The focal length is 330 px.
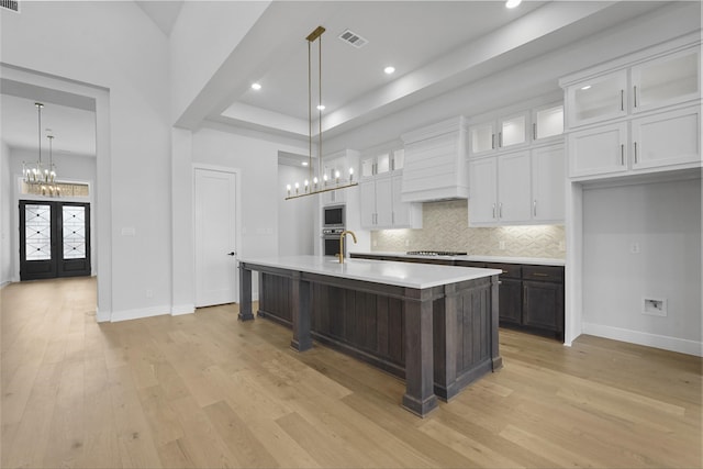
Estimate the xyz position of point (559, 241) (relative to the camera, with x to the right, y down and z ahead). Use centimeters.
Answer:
(252, 8, 403)

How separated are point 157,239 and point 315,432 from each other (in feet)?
13.7

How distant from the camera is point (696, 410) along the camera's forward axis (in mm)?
2162

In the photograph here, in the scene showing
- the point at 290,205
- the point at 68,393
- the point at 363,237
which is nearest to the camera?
the point at 68,393

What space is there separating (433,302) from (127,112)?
4.95 meters

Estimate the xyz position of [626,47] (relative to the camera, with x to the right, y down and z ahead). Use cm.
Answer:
(247, -167, 298)

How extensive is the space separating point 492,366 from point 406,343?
1.04m

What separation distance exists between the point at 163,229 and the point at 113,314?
1.34 metres

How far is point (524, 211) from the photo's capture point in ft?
13.4

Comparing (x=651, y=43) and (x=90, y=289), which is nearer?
(x=651, y=43)

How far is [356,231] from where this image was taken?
636cm

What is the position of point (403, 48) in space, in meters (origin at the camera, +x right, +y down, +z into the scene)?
(0.62, -2.19, 3.92)

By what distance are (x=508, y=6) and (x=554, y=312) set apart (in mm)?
3098

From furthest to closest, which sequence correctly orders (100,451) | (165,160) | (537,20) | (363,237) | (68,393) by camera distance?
(363,237)
(165,160)
(537,20)
(68,393)
(100,451)

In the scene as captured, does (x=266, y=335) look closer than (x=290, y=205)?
Yes

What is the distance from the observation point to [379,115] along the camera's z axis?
534 cm

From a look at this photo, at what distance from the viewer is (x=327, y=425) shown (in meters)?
2.04

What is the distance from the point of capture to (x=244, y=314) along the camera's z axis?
4547 mm

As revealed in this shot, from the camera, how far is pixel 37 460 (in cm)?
175

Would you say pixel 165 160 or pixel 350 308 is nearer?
pixel 350 308

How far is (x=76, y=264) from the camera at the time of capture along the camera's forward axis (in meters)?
9.54

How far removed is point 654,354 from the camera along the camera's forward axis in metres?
3.13

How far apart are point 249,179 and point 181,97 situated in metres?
1.77
